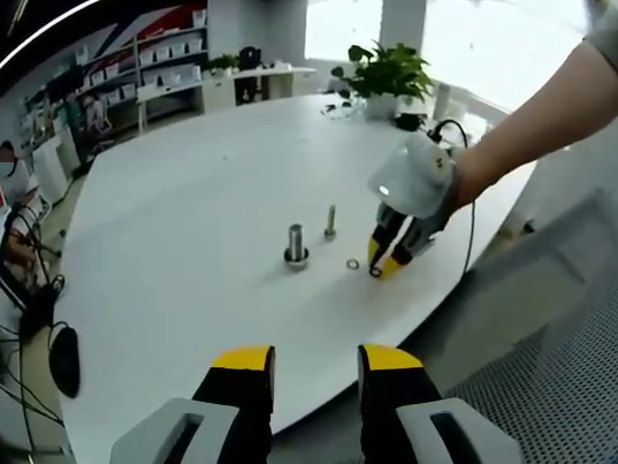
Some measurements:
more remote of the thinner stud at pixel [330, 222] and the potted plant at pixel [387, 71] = The potted plant
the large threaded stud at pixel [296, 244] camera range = 320 mm
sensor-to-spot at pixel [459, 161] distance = 232 mm
